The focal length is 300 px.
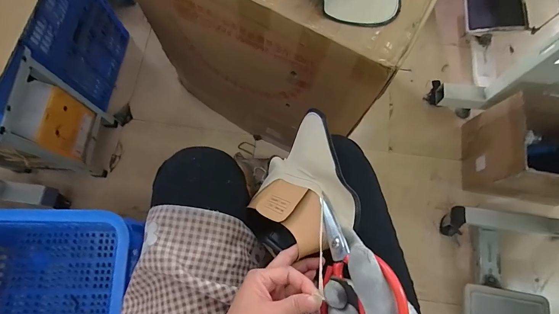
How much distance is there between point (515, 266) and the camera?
1.05 meters

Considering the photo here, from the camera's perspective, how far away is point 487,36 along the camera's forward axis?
3.756ft

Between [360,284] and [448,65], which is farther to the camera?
[448,65]

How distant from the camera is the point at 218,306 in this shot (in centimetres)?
36.2

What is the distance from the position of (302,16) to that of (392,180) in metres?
0.73

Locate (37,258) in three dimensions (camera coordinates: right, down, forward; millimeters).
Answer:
(-570, 240, 705)

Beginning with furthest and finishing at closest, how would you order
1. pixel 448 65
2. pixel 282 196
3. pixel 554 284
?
pixel 448 65 → pixel 554 284 → pixel 282 196

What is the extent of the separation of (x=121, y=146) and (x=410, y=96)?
1106 mm

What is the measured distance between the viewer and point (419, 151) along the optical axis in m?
1.11

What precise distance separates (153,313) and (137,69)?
1.02 m

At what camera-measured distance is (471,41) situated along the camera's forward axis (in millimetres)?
1199

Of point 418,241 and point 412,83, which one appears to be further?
point 412,83

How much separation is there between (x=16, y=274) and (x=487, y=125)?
54.25 inches

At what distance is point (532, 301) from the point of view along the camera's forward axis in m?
0.86

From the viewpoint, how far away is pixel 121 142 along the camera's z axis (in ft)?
3.60

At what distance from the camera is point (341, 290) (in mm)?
312

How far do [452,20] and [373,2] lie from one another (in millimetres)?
931

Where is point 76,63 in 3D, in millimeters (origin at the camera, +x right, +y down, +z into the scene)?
(-646, -299, 952)

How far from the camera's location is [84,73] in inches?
39.28

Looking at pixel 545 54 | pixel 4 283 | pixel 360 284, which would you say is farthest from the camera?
pixel 545 54

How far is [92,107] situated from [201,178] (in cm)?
77.2

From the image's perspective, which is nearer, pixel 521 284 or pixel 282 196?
pixel 282 196

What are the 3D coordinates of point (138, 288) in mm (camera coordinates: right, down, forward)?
(-180, 167, 381)
